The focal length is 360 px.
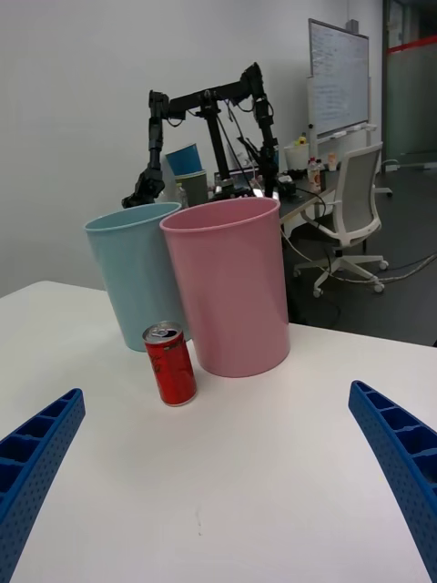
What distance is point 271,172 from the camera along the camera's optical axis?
110.8cm

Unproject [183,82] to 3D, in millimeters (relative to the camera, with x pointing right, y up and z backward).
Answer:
(-195, 1315, -2199)

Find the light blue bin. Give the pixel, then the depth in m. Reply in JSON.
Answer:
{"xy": [137, 270], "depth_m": 0.549}

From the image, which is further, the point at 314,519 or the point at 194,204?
the point at 194,204

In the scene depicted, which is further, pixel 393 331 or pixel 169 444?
pixel 393 331

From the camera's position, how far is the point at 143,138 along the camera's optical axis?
2.001 m

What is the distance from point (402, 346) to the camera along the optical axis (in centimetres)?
50.7

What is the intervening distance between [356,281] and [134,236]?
219.3cm

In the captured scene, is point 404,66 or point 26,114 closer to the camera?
point 26,114

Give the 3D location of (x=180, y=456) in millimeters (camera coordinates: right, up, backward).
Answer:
(-38, -183, -400)

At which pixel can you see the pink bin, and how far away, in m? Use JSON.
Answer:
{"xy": [229, 283], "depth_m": 0.445}

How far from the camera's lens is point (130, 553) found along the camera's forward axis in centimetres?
31.2

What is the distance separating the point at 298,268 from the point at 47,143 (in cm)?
200.9

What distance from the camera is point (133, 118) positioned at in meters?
1.929

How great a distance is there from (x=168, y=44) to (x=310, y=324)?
187.0 cm

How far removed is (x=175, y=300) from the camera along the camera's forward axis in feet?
1.936

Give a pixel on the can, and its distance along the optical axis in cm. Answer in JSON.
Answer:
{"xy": [171, 363], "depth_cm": 44.9}

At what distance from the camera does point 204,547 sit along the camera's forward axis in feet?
1.003

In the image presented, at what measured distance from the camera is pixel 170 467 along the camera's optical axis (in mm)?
388

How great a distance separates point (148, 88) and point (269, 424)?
6.857ft
